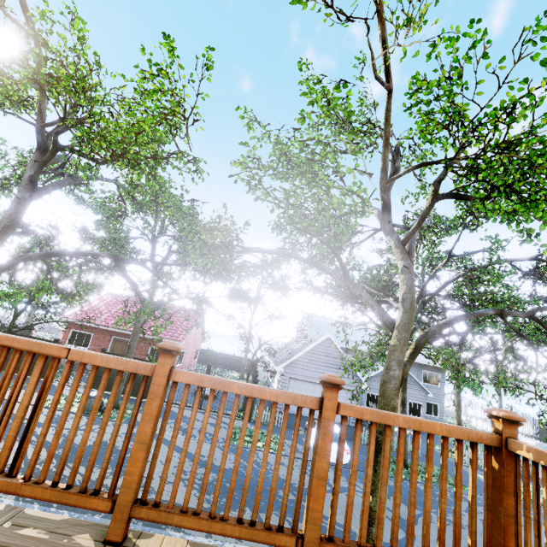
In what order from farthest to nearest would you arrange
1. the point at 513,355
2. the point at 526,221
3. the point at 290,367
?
1. the point at 290,367
2. the point at 513,355
3. the point at 526,221

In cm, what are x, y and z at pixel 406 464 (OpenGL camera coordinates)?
(744, -1069, -1530)

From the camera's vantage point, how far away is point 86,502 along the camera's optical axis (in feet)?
5.13

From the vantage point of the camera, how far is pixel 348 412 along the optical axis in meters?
1.76

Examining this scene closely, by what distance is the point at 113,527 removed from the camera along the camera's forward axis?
1.53 meters

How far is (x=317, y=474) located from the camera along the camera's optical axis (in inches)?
65.4

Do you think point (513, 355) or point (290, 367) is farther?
point (290, 367)

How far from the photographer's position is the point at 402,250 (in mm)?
7695

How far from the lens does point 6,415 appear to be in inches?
65.2

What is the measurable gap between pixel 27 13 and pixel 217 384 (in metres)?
11.1

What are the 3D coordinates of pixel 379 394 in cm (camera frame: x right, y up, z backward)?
(255, -290, -657)

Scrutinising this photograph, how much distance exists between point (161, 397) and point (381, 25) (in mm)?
8926

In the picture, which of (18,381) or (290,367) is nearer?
(18,381)

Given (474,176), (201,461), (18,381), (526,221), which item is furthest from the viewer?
(201,461)

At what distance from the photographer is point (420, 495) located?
1258 centimetres

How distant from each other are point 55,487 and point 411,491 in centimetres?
213

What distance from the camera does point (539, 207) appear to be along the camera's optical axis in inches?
222

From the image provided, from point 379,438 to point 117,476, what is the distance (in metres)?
6.27

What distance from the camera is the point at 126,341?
24.0 metres

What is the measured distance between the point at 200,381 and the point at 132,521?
886 cm

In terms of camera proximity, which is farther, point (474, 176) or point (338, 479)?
point (474, 176)

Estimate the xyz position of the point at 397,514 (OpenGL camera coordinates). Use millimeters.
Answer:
(756, -1467, -1662)

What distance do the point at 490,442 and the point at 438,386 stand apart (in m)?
33.2
